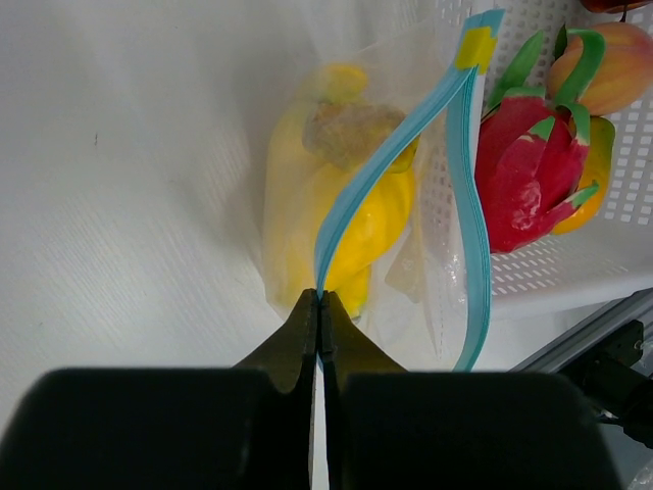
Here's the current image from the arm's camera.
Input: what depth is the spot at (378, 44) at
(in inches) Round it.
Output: The spot at (378, 44) sits about 12 in away.
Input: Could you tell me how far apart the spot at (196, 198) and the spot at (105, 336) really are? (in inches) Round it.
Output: The distance is about 5 in.
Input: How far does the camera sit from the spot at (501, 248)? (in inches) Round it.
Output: Approximately 12 in.
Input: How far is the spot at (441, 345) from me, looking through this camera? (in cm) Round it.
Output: Maybe 40 cm.
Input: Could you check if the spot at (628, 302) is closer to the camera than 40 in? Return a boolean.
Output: true
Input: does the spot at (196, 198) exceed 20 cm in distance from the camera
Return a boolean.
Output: true
